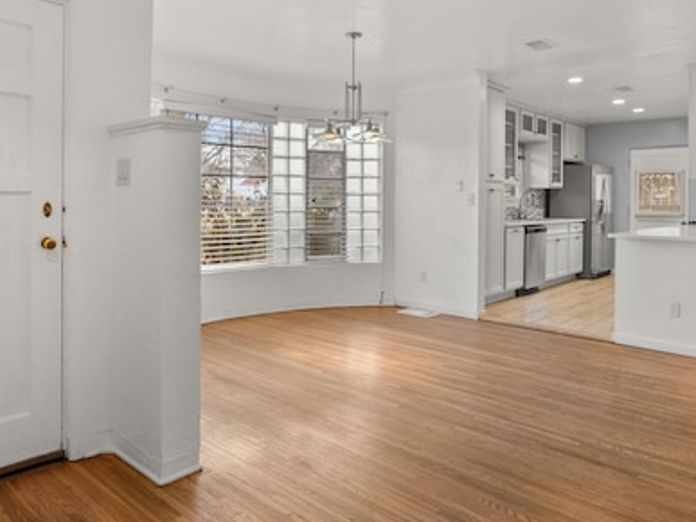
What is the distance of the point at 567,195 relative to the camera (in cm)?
898

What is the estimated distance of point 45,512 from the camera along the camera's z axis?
2271 mm

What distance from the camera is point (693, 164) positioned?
204 inches

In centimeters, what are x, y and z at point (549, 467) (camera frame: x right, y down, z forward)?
(94, 95, 276)

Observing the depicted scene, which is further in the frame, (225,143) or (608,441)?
(225,143)

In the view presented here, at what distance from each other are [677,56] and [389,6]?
2861mm

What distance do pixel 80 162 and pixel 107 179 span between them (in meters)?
0.15

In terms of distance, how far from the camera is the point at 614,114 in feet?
27.0

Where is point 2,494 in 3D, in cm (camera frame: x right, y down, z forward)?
(-144, 96, 239)

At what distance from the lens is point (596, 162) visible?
928 centimetres

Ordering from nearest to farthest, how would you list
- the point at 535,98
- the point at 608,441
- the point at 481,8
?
the point at 608,441, the point at 481,8, the point at 535,98

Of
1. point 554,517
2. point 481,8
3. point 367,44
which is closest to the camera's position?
point 554,517

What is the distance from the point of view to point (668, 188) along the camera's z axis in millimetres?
8805

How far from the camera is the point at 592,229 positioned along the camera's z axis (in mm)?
8888

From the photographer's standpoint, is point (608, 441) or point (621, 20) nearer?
point (608, 441)

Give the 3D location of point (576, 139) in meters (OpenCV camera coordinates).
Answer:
(3.66, -1.97, 9.05)

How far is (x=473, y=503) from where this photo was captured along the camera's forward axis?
2.42 metres

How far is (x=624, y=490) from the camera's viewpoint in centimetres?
255

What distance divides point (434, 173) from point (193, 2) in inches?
131

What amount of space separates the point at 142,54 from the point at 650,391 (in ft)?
12.2

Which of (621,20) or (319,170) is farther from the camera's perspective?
(319,170)

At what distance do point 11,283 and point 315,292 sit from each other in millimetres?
4227

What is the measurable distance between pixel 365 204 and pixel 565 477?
434 centimetres
